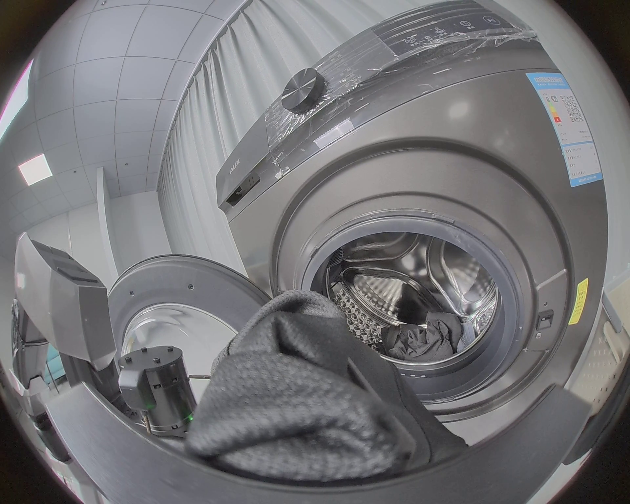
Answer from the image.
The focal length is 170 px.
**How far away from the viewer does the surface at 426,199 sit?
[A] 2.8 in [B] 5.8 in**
B

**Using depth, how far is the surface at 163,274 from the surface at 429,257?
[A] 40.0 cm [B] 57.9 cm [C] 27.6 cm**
B

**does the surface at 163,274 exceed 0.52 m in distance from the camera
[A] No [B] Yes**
A

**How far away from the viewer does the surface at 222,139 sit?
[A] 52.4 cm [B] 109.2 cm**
B

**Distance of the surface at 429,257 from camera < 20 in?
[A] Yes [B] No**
A

